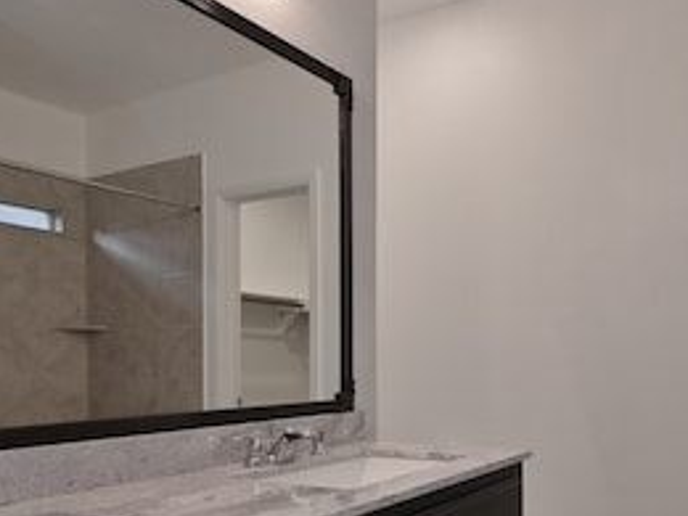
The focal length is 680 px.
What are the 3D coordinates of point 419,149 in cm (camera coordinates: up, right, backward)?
(47, 37, -318)

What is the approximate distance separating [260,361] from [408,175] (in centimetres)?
161

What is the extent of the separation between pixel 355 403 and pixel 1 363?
94 centimetres

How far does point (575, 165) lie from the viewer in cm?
270

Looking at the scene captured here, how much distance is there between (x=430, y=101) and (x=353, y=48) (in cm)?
106

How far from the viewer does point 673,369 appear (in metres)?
2.34

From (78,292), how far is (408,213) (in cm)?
188

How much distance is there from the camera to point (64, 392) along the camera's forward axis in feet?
4.64

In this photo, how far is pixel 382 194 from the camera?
10.7 feet

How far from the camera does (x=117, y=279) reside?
1.56m

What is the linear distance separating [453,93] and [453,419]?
1427mm

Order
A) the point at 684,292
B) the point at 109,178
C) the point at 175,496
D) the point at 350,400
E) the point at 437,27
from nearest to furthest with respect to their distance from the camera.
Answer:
the point at 175,496 → the point at 109,178 → the point at 350,400 → the point at 684,292 → the point at 437,27

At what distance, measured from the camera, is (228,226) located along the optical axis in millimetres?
1779

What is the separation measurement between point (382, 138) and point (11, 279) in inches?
84.3

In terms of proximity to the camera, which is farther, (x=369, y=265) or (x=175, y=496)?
(x=369, y=265)

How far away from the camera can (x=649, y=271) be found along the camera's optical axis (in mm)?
2451

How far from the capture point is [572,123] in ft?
8.95

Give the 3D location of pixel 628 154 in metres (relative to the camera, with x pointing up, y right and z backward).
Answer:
(0.40, 1.11, -2.56)

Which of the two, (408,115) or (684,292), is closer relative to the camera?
(684,292)

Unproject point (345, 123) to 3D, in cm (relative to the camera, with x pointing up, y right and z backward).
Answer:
(37, 3, -209)

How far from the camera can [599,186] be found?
2.62 metres

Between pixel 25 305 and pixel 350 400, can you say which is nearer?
pixel 25 305

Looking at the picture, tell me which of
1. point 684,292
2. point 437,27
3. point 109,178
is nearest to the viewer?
point 109,178
